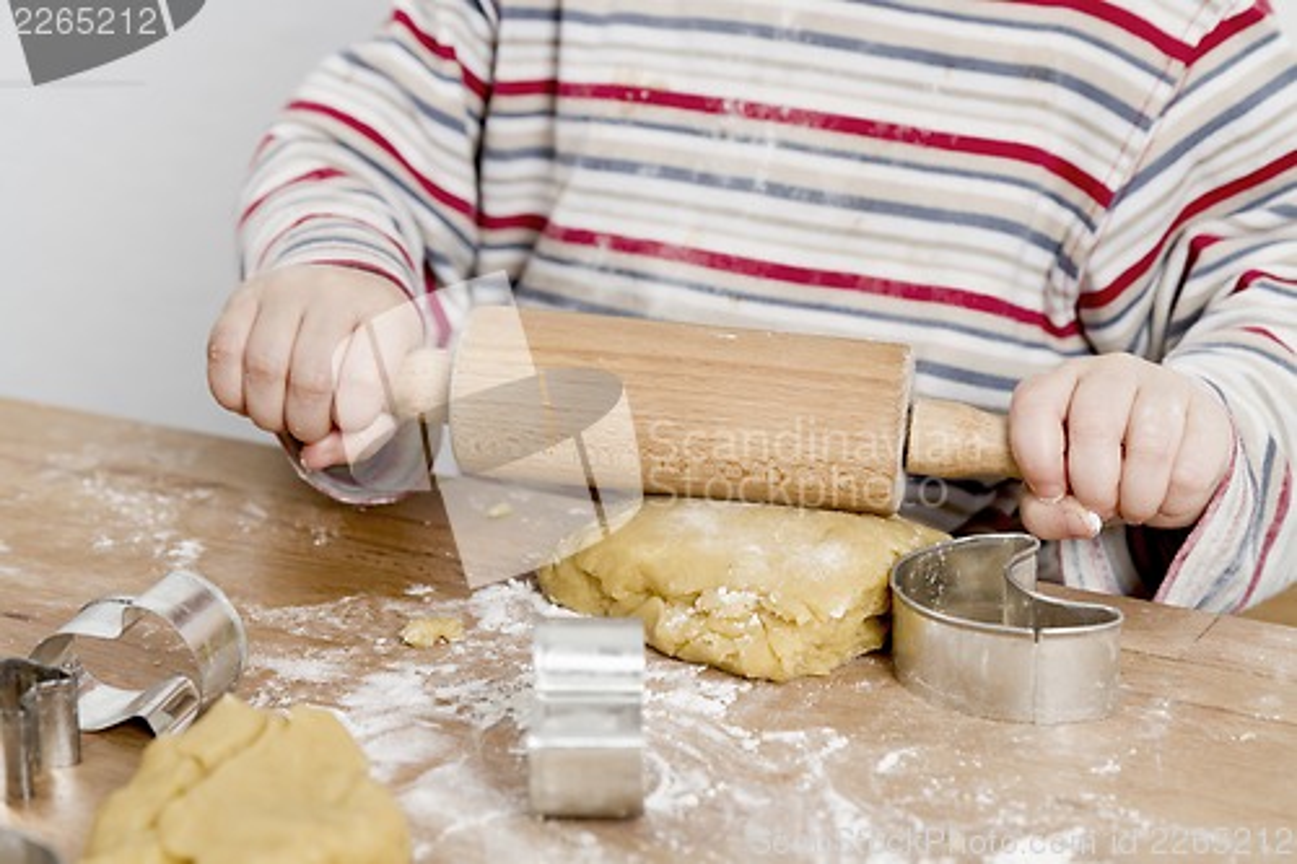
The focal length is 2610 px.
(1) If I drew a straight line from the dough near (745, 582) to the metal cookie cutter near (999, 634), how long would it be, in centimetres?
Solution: 8.2 cm
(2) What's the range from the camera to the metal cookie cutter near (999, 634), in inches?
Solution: 29.9 in
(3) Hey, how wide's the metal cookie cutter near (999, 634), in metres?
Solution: 0.074 m
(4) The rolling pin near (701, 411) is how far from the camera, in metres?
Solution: 0.819 m
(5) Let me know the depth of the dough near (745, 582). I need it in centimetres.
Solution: 79.6 cm
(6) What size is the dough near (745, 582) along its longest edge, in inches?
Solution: 4.8 in
